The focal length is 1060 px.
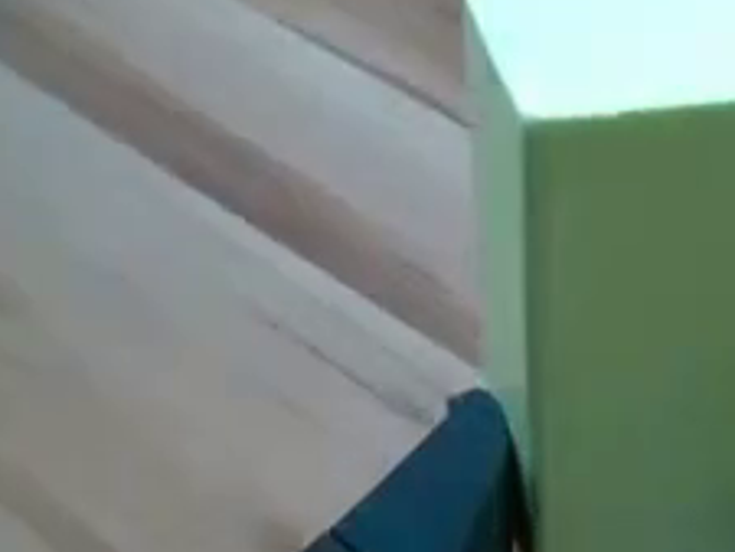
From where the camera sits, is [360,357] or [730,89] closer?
[730,89]

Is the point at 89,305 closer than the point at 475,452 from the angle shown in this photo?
No

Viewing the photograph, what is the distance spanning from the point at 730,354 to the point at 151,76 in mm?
211

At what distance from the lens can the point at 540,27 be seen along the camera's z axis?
8.2 cm

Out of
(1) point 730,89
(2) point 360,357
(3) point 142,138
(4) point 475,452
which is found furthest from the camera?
(3) point 142,138

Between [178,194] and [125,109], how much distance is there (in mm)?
26

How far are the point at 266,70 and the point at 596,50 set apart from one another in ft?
0.600

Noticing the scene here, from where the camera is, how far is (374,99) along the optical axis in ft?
0.792

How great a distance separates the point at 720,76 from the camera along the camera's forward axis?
0.072 meters

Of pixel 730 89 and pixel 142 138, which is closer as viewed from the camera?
pixel 730 89

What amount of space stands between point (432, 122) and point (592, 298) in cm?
16.1

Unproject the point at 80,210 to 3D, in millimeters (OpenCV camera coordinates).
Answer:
(-69, -16, 279)

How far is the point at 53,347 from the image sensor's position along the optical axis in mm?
284

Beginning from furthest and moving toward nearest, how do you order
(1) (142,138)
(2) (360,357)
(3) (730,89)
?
1. (1) (142,138)
2. (2) (360,357)
3. (3) (730,89)

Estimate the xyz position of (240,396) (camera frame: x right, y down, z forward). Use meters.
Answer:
(-0.028, 0.028, 0.259)

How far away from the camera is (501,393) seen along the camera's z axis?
0.101 meters

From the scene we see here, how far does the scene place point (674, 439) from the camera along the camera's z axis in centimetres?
8.5

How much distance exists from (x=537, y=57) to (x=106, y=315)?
0.214 m

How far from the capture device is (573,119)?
0.070 metres

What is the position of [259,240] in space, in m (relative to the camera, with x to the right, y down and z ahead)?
(-0.024, -0.008, 0.256)

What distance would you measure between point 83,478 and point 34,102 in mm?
95

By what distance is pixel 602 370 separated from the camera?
3.20 inches

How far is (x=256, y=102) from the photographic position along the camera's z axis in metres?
0.255
